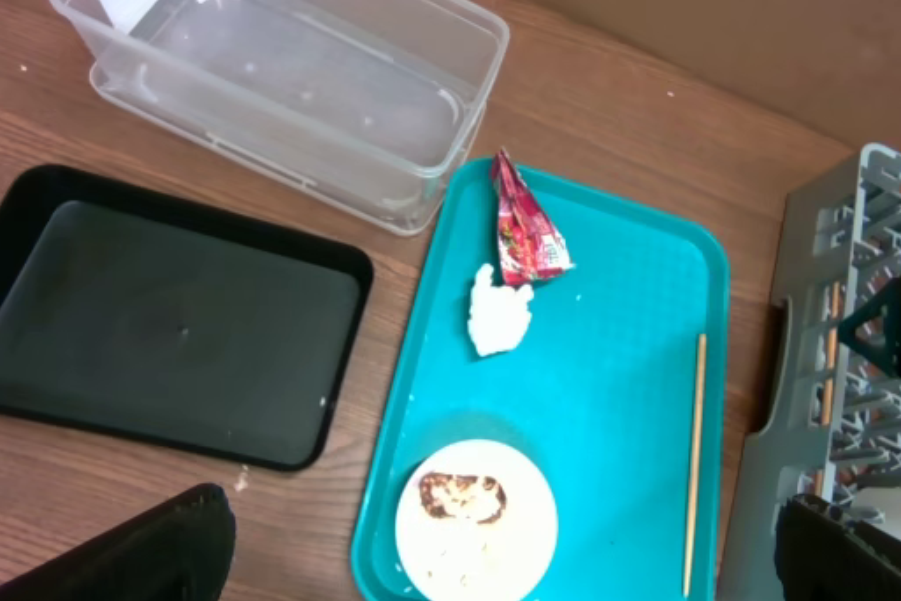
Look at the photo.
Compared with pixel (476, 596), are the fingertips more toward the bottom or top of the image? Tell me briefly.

The fingertips are nearer the top of the image than pixel (476, 596).

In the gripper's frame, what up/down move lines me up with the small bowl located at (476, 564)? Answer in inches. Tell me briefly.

It's 11.5 inches down in the gripper's frame.

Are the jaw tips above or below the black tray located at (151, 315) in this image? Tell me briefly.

In the image, the jaw tips are below the black tray located at (151, 315).

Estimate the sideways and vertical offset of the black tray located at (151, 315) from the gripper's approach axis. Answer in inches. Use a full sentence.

It's 11.0 inches left and 4.9 inches down in the gripper's frame.

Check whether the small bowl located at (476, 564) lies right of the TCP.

No

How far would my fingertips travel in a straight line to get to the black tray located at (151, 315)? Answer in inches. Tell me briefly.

About 17.7 inches.

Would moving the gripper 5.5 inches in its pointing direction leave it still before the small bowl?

Yes

